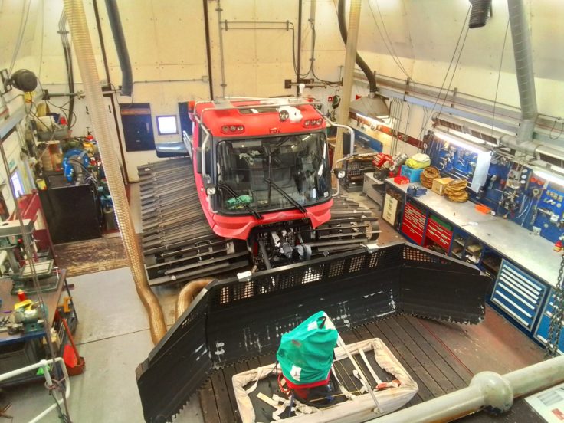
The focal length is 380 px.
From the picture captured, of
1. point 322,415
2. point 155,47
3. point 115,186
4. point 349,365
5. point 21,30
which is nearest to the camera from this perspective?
point 322,415

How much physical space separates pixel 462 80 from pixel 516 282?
3.45m

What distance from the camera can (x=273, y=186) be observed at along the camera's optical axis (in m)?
4.70

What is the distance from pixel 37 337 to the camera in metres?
3.59

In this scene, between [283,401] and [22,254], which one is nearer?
[283,401]

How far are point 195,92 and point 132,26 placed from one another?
1858 mm

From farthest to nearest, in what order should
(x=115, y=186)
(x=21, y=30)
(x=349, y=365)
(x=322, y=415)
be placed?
(x=21, y=30), (x=115, y=186), (x=349, y=365), (x=322, y=415)

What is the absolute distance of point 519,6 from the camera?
3.94 meters

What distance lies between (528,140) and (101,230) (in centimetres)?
706

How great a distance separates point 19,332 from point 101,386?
38.7 inches

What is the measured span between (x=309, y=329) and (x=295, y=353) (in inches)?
9.7

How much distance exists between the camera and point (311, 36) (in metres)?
9.30

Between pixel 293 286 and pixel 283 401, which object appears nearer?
pixel 283 401

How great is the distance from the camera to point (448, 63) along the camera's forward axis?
6.49 m

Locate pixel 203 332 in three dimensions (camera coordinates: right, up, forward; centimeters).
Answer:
(-76, -117, 365)

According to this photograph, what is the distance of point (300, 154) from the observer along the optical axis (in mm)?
4816

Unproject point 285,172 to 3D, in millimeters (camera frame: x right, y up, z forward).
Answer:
(44, 496, 4809)

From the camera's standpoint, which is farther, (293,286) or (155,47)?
(155,47)

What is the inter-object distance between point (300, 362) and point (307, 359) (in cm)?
7

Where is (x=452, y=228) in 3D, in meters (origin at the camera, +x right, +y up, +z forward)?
(2.63, -0.27, 5.79)

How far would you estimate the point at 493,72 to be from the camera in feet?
18.5

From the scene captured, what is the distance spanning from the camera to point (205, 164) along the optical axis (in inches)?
181

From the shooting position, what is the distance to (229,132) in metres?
4.51
